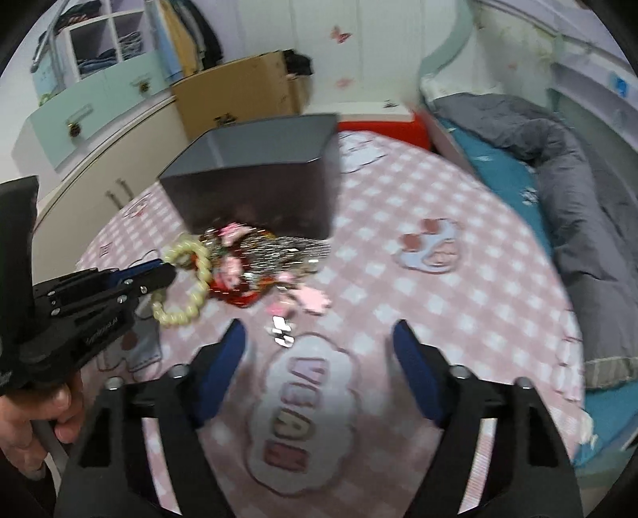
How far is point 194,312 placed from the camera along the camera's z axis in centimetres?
15.8

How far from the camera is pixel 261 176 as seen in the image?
15.2cm

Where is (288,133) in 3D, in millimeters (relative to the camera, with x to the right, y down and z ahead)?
(-23, -100, 177)

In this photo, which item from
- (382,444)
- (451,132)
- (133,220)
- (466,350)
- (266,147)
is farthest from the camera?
(451,132)

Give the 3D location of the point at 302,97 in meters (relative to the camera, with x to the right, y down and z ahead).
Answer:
(-0.092, -0.966, 1.233)

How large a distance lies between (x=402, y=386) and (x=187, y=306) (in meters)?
0.157

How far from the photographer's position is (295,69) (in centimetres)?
105.0

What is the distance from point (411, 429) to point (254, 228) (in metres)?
0.178

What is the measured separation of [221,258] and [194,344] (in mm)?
72

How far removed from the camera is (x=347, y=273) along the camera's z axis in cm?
16.8

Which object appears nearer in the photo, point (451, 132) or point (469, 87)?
point (451, 132)

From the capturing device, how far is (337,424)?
10.8 cm

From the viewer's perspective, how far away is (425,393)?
0.234ft

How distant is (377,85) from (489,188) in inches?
43.01

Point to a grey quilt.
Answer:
(558, 179)

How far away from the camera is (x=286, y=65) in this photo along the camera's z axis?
990 millimetres

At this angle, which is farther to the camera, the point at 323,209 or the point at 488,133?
the point at 488,133

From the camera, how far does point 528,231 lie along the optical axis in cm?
16.9

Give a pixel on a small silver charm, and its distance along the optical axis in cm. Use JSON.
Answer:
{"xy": [282, 337], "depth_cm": 14.4}

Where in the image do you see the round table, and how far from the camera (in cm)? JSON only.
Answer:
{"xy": [459, 287], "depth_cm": 14.8}
